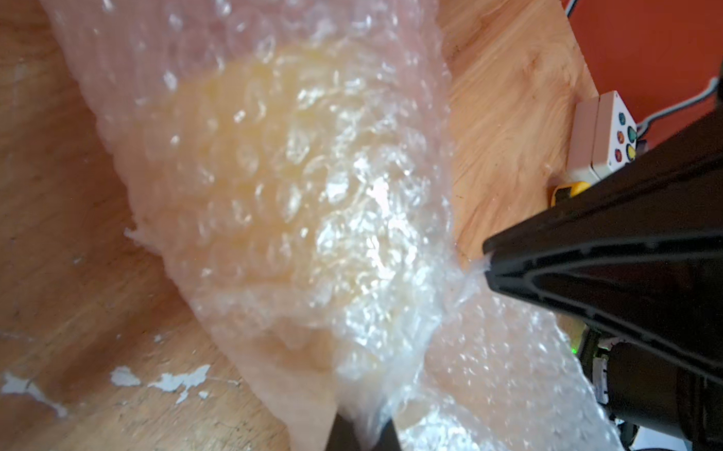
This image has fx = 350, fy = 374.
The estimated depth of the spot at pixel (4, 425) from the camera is 108mm.
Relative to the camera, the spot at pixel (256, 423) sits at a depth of 150mm.
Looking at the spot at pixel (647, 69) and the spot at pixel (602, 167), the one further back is the spot at pixel (647, 69).
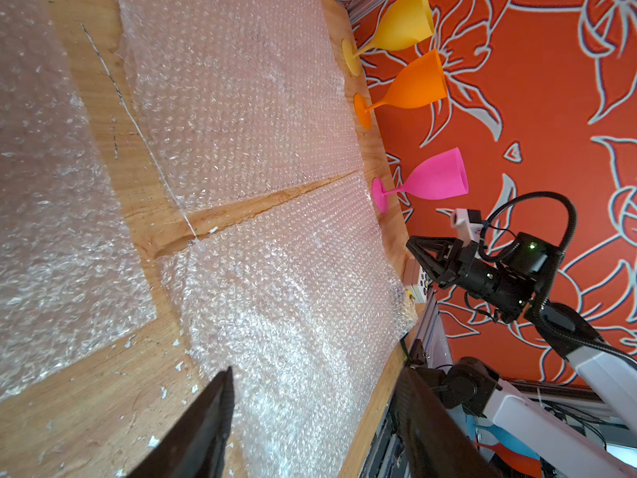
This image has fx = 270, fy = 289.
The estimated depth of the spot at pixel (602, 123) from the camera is 519mm.
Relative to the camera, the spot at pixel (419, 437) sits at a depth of 80mm.
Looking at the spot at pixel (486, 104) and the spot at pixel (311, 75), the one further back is the spot at pixel (486, 104).
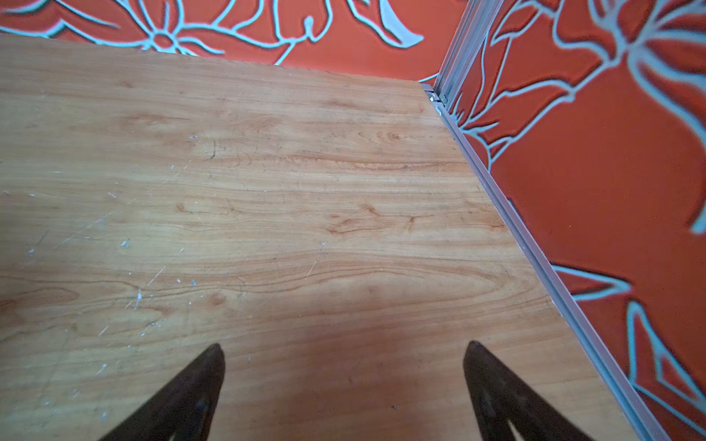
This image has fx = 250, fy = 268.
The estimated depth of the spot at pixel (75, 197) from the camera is 187mm.
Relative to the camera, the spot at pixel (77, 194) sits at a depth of 189mm.
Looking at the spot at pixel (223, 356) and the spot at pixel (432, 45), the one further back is the spot at pixel (432, 45).
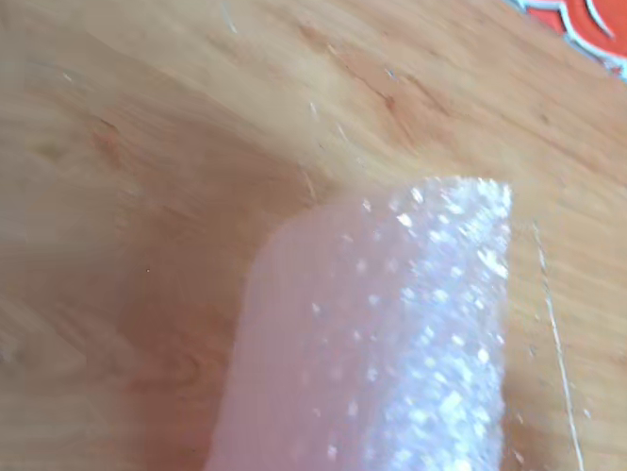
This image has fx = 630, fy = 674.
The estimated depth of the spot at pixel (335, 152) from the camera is 334mm.
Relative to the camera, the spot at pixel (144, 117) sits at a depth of 294mm.
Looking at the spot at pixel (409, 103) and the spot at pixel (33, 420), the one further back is the spot at pixel (409, 103).
